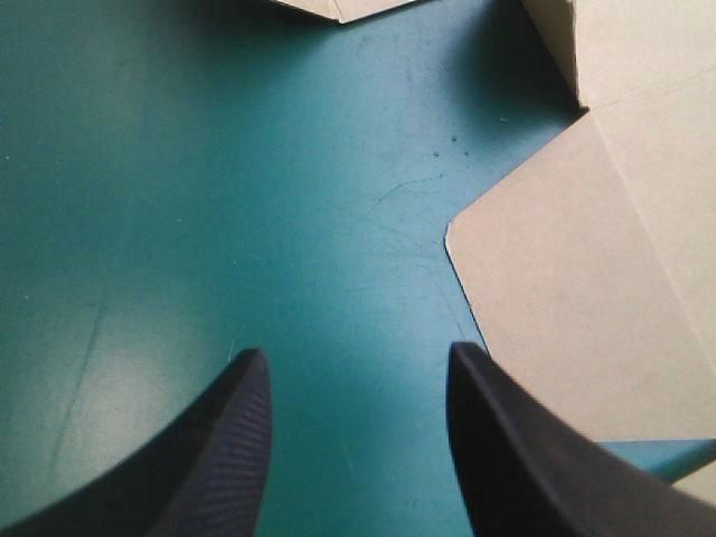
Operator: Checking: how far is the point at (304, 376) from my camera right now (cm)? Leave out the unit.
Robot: 28.5
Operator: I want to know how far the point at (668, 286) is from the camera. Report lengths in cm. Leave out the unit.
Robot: 29.3
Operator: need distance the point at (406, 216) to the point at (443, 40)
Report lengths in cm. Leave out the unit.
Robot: 10.8
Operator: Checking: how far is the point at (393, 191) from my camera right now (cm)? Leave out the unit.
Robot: 30.5
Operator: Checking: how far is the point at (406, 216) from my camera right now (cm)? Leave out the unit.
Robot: 30.2
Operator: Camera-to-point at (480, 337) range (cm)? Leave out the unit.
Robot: 28.9
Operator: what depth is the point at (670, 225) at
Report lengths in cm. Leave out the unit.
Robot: 30.0
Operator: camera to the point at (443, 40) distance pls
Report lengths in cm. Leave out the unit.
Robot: 32.4
